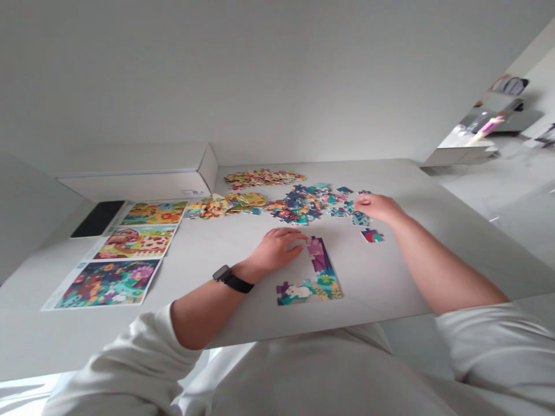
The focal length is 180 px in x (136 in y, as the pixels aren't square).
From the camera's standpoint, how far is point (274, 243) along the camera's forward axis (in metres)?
0.392

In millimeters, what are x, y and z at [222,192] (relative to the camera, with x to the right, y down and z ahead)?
(-182, -67, 633)

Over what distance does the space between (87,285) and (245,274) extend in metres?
0.362

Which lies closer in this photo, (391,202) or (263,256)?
(263,256)

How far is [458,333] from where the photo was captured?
22.7 cm

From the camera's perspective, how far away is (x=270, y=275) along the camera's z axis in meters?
0.399

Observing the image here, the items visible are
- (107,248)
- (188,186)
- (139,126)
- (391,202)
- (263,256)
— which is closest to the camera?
(263,256)

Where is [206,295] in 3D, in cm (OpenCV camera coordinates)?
(-11.6, 19.2, 30.3)

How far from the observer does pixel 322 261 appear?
42.4 centimetres

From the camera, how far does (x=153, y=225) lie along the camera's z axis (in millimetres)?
534

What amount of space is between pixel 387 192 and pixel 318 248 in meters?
0.386

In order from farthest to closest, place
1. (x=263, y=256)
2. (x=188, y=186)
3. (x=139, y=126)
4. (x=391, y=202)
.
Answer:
(x=139, y=126) → (x=188, y=186) → (x=391, y=202) → (x=263, y=256)

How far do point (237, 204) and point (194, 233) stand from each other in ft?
0.518

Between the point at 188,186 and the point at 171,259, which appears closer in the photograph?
the point at 171,259

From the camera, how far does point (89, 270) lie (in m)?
0.447

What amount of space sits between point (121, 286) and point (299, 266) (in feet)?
1.273

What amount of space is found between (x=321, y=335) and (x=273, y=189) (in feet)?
1.745

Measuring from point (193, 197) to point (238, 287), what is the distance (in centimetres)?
41.1

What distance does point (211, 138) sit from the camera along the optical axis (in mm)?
768

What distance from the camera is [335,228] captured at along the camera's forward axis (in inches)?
19.67

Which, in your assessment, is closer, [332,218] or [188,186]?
[332,218]

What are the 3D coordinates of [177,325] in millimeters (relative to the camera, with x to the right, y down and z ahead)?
(-147, 230, 271)

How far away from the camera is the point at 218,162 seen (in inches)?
30.21
